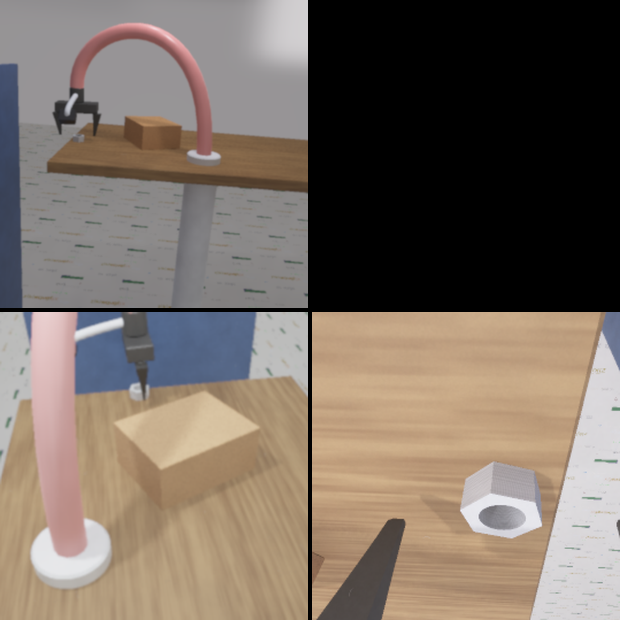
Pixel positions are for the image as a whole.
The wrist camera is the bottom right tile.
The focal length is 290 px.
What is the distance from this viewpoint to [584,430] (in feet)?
4.115

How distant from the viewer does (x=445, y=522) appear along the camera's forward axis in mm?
168

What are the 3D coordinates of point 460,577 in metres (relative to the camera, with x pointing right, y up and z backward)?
(-0.003, -0.086, -0.230)

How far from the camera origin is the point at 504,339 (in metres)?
0.082

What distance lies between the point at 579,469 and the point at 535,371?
58.25 inches

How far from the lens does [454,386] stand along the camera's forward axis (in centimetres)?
9.7

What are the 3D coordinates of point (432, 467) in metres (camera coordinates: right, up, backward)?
(-0.015, -0.001, -0.132)

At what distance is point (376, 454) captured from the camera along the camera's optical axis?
130 millimetres

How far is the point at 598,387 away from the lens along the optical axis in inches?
42.37

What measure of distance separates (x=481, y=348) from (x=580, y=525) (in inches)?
77.98

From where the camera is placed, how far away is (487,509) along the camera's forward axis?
0.137m

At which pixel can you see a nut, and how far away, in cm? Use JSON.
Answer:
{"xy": [502, 491], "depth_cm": 11.4}

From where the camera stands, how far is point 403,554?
0.679ft
